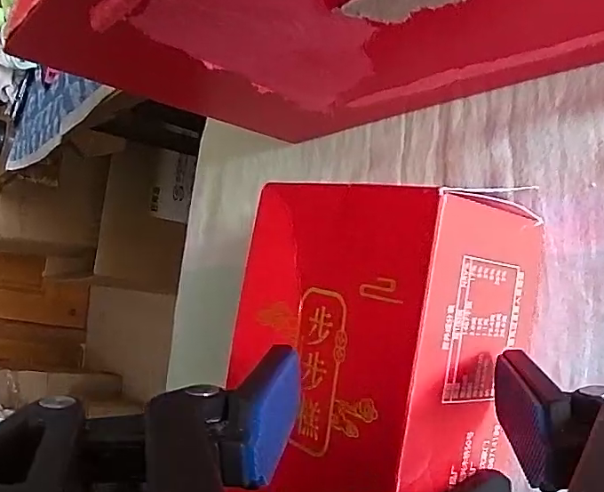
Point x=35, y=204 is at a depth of 42 inches.
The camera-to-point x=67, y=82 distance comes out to 23 inches.
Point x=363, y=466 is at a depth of 5 inches.
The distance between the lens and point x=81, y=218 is 44 inches.
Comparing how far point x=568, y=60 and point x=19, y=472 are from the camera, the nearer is point x=19, y=472.
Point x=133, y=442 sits 3 inches from the camera.
